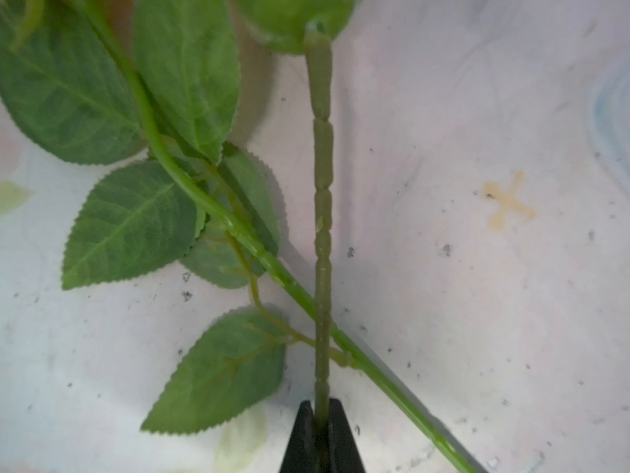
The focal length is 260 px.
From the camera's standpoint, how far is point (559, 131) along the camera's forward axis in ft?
0.342

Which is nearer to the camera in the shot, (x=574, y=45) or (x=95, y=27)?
(x=95, y=27)

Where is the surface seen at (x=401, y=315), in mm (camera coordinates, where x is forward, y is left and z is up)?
(101, -34, -29)

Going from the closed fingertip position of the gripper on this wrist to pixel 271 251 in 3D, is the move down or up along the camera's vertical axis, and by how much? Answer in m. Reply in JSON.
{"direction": "up", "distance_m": 0.051}

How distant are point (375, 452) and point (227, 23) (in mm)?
145

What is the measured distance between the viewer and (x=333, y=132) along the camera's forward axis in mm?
99

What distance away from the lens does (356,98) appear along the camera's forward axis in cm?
9.9

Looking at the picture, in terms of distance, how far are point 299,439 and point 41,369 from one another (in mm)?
98

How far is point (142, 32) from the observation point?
7.7 centimetres

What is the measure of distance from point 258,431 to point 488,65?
157 millimetres

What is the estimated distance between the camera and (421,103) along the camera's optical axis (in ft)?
0.331

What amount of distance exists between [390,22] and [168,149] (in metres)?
0.089

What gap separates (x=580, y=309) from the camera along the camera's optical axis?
0.346ft

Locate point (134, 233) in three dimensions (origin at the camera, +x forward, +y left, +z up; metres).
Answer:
(0.093, 0.062, 0.001)

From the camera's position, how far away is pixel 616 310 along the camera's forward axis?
106mm

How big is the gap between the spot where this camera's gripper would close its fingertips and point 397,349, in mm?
35

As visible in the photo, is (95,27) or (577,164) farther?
(577,164)

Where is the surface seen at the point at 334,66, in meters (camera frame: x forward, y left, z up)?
(0.099, -0.007, 0.057)

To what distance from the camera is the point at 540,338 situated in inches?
4.12

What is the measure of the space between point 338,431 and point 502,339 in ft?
0.254

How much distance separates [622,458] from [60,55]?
25.4 centimetres

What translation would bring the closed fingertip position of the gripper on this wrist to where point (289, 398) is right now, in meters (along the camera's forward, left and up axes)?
(0.007, 0.012, -0.002)

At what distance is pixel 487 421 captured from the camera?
104 mm

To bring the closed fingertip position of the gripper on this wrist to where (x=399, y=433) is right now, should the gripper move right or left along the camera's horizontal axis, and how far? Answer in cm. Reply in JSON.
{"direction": "right", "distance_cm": 3.2}
